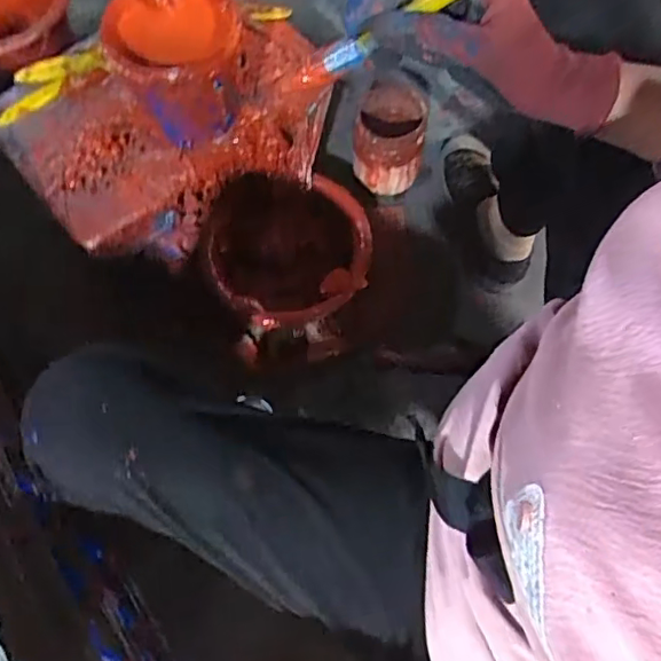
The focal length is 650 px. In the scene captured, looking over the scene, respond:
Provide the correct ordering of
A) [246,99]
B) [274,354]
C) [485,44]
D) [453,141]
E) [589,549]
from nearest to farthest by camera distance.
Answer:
[589,549] < [485,44] < [246,99] < [274,354] < [453,141]

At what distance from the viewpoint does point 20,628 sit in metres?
0.543

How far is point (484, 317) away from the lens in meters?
0.915

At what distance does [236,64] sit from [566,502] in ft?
2.154

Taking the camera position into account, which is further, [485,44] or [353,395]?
[353,395]

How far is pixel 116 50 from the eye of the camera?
0.709m

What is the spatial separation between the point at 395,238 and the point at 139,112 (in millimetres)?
393

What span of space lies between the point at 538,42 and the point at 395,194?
2.028 ft

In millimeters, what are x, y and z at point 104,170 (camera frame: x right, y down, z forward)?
(-275, -195, 794)

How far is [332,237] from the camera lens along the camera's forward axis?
2.922ft

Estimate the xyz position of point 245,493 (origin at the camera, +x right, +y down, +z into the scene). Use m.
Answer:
(-0.054, 0.104, 0.415)

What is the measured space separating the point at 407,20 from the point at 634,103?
15.9cm

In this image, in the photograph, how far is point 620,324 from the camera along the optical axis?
0.934ft

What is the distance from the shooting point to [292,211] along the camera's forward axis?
871 mm

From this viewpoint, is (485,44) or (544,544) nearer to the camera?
(544,544)

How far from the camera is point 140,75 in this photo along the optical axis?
697 mm

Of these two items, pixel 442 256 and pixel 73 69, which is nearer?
pixel 73 69

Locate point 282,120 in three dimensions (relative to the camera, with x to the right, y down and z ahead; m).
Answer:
(-0.063, -0.273, 0.857)

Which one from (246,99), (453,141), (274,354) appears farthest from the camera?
(453,141)

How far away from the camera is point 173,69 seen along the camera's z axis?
2.275ft

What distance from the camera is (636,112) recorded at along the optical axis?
1.404 ft

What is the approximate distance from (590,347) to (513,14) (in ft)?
0.727

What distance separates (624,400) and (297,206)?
2.144 feet
